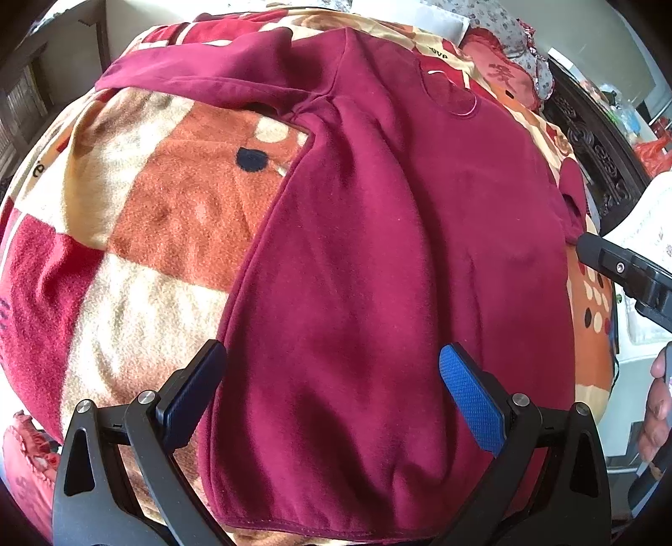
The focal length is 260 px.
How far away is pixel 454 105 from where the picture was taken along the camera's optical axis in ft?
0.838

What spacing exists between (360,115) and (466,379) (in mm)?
227

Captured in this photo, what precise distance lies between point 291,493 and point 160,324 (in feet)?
0.424

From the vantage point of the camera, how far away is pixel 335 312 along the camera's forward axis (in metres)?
0.153

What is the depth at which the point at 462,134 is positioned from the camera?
0.253 meters

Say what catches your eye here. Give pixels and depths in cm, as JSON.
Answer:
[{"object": "sweater", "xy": [378, 251], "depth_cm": 17.1}]

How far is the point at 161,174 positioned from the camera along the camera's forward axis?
0.161 meters

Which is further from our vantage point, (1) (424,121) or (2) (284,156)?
(1) (424,121)

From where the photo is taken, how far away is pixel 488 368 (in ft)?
0.541

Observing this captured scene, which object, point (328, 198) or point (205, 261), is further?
point (328, 198)

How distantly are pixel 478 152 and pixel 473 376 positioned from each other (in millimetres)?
281

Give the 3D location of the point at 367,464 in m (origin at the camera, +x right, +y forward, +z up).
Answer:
(0.021, 0.124, -0.114)

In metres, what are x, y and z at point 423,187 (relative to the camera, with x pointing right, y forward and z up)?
(0.081, 0.213, 0.078)

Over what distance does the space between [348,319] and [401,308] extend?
33 millimetres

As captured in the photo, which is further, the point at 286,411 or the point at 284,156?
the point at 284,156

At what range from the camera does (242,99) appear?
0.181m

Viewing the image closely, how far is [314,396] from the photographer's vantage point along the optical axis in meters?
0.136

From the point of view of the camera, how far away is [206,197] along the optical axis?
0.554 ft
